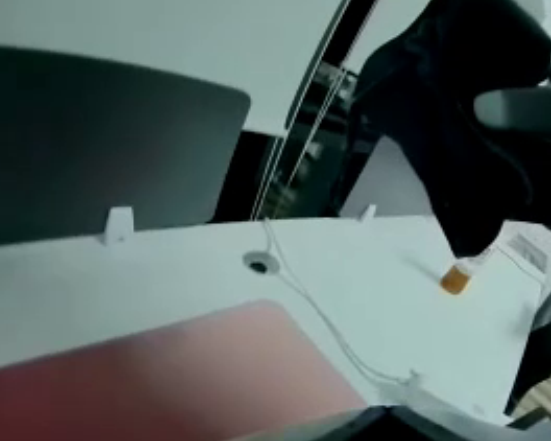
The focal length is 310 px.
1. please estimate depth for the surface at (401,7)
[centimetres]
78.6 centimetres
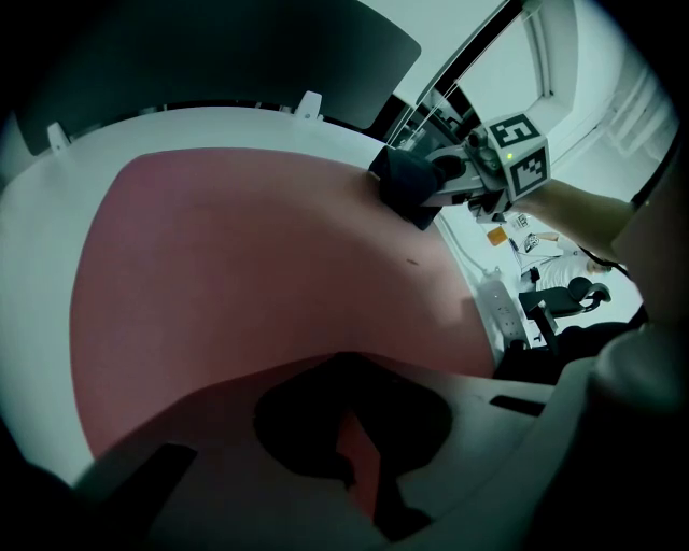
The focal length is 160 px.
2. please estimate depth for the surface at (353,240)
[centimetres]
15.8 centimetres
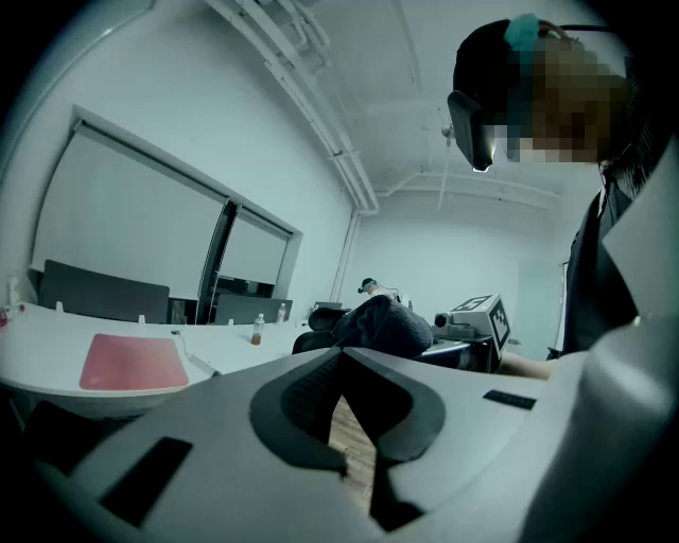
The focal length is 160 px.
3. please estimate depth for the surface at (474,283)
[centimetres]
210.1 centimetres
